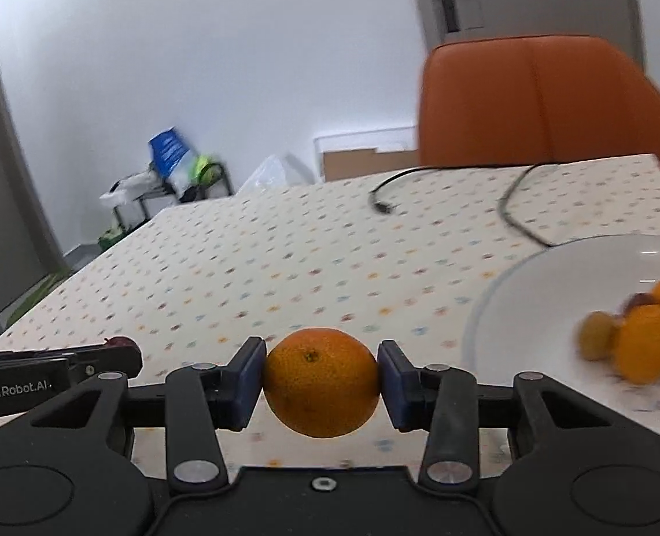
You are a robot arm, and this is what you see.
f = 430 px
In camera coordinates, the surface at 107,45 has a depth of 184.4 cm.
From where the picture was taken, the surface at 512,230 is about 35.6 cm away.
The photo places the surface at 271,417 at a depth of 23.4 cm.
